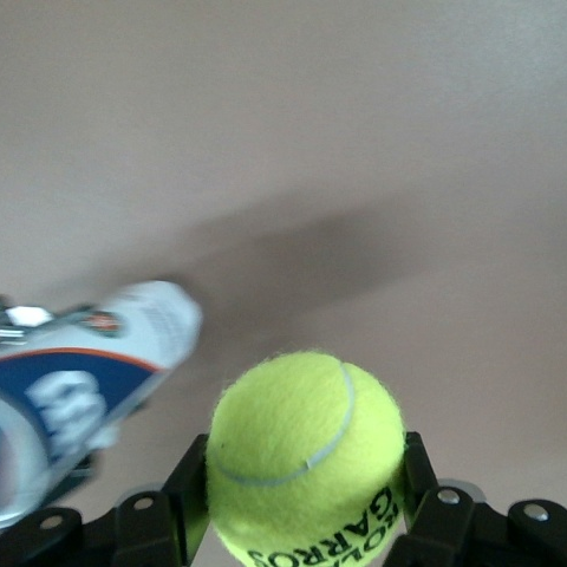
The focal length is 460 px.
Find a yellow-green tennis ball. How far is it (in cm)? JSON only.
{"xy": [305, 445], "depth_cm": 12.2}
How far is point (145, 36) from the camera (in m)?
0.376
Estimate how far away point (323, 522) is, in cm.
11.7
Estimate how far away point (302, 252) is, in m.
0.423
